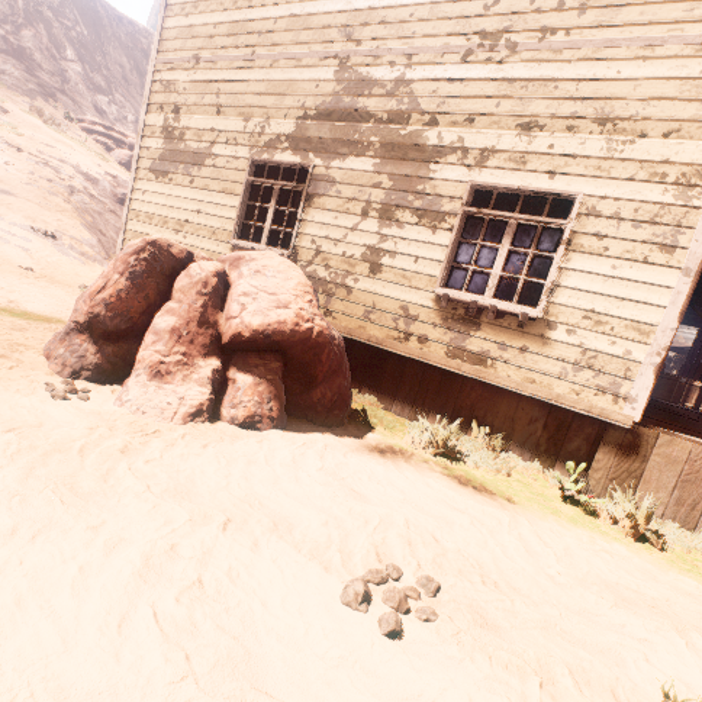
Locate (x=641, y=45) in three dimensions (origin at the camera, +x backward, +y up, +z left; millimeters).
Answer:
(-5581, 3371, -3210)

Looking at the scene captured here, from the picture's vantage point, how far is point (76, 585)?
1.90m

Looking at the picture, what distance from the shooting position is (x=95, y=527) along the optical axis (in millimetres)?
2322

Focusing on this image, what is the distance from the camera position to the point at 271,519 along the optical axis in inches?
115

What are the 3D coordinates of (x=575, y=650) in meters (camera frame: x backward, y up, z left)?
(-2.49, -1.63, -1.21)

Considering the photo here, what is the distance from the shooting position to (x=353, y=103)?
7353 mm

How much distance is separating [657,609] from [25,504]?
410 centimetres

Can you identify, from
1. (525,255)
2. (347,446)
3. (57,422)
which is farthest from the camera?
(525,255)

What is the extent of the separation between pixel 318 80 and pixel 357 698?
27.0ft

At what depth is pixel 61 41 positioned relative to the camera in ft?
130

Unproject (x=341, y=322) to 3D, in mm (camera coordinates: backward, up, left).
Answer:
(-7312, 424, 168)

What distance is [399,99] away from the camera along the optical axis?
6.99m

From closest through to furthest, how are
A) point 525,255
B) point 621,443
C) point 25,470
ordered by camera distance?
point 25,470 < point 621,443 < point 525,255

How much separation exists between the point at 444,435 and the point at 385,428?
32.7 inches

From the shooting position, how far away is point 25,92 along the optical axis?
100 ft

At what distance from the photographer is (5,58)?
32.1 meters

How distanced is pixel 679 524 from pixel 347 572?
4457mm

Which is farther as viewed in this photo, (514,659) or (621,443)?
(621,443)

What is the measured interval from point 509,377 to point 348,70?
5275mm

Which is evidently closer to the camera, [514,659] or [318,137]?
[514,659]

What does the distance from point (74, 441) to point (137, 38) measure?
229 feet

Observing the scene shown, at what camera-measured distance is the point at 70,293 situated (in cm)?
985

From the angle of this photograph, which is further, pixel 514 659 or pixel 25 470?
pixel 25 470
